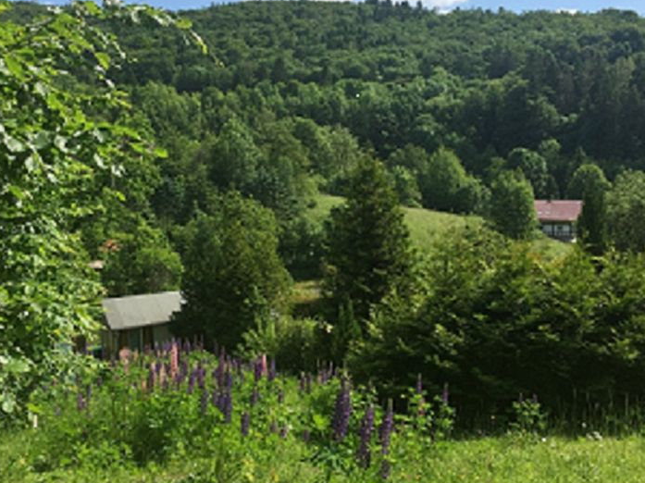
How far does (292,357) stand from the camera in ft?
51.8

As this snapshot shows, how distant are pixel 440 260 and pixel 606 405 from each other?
12.0 feet

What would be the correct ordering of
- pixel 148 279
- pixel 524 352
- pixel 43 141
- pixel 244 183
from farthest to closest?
pixel 244 183
pixel 148 279
pixel 524 352
pixel 43 141

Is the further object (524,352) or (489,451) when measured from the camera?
(524,352)

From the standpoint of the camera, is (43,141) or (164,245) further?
(164,245)

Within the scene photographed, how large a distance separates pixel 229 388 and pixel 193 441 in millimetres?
707

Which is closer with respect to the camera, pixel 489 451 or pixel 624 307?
pixel 489 451

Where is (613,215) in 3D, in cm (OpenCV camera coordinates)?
(2223, -201, 4637)

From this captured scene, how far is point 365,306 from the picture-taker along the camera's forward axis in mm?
17563

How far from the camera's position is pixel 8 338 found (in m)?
2.34

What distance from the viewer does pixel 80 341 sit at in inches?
992

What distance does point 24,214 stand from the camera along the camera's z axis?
391cm

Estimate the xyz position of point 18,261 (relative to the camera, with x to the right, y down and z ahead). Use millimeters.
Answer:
(-2270, 148, 4754)

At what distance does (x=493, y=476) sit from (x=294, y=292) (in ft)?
77.5

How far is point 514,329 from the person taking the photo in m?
9.23

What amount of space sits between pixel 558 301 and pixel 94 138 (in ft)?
27.3

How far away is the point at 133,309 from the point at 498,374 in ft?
103

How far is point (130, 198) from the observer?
1921 inches

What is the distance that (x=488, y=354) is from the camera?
9.36 metres

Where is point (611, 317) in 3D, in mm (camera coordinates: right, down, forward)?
(4392, 1162, 9281)

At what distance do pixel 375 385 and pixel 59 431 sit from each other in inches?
183

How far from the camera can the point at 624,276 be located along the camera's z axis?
372 inches

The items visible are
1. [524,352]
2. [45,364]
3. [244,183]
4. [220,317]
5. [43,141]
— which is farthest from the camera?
[244,183]
